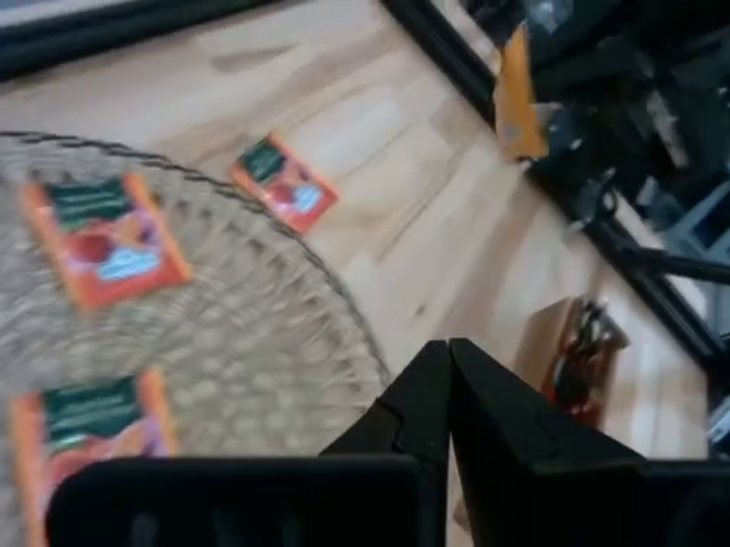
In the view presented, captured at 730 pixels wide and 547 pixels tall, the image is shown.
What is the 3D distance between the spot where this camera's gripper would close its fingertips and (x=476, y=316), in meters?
0.362

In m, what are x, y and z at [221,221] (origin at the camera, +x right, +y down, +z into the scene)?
(-0.099, -0.036, 0.350)

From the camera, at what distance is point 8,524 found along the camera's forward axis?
0.737 ft

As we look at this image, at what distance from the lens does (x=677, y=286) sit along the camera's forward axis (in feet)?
2.373

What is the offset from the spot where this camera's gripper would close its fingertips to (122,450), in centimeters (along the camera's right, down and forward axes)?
(-14.1, 6.9, 14.8)

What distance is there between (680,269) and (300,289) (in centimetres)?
53.9

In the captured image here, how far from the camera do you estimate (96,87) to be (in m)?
0.347

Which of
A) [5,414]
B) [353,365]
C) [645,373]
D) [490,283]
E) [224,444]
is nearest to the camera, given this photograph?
[5,414]

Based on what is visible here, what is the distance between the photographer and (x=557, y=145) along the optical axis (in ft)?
2.112

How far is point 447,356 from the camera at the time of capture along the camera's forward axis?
3.72 inches

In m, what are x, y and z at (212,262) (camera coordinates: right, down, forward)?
(-0.099, -0.007, 0.332)

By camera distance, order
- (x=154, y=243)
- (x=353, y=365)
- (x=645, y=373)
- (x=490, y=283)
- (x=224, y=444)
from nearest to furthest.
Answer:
(x=224, y=444), (x=154, y=243), (x=353, y=365), (x=490, y=283), (x=645, y=373)

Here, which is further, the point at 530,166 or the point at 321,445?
the point at 530,166

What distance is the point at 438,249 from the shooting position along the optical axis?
472 millimetres

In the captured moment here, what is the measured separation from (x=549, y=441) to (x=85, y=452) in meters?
0.253

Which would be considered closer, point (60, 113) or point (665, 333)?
point (60, 113)

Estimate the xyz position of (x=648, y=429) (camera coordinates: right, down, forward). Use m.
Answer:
(0.328, 0.180, 0.539)

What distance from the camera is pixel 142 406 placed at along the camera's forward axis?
270 millimetres

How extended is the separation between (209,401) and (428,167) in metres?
0.335

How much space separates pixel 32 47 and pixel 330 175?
0.216 meters

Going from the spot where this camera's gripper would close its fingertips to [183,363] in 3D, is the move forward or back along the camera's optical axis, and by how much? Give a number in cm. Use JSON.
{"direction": "forward", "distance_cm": 18.5}

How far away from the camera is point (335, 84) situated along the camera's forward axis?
496mm

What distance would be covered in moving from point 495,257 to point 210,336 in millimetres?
319

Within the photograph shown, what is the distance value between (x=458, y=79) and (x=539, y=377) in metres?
0.413

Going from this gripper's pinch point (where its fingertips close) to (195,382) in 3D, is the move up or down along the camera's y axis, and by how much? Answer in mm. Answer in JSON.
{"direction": "down", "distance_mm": 43}

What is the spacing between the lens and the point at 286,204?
390 mm

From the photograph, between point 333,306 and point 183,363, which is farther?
point 333,306
